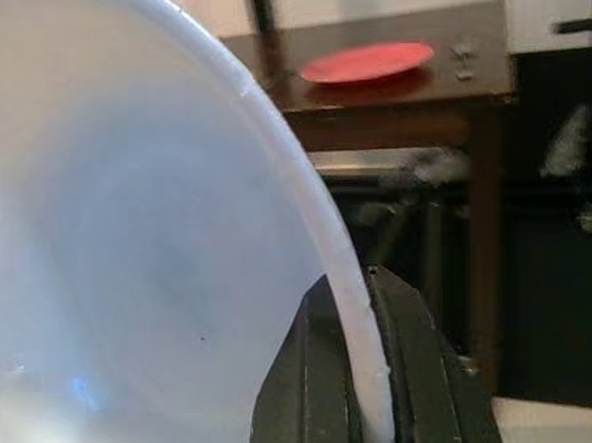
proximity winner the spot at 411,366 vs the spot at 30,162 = spot at 411,366
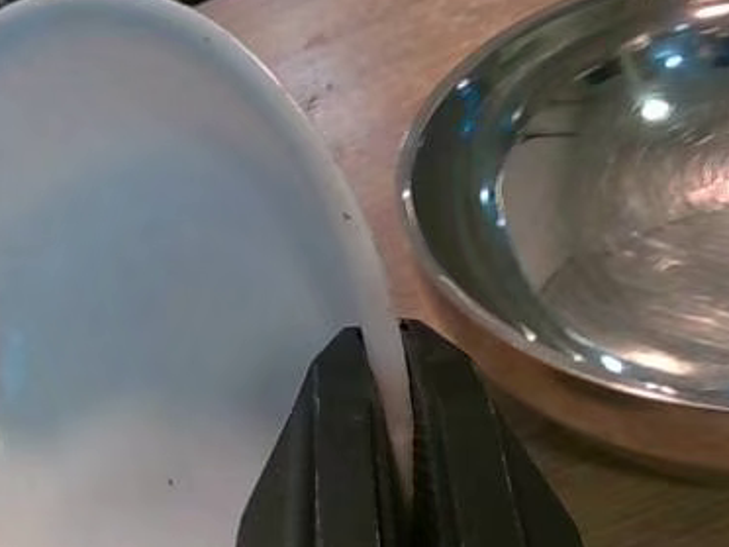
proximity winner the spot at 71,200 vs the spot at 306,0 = spot at 71,200
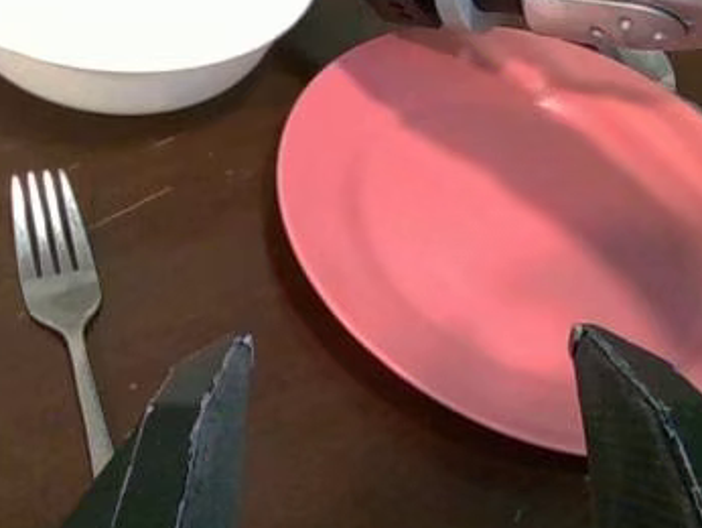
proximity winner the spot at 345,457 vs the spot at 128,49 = spot at 345,457
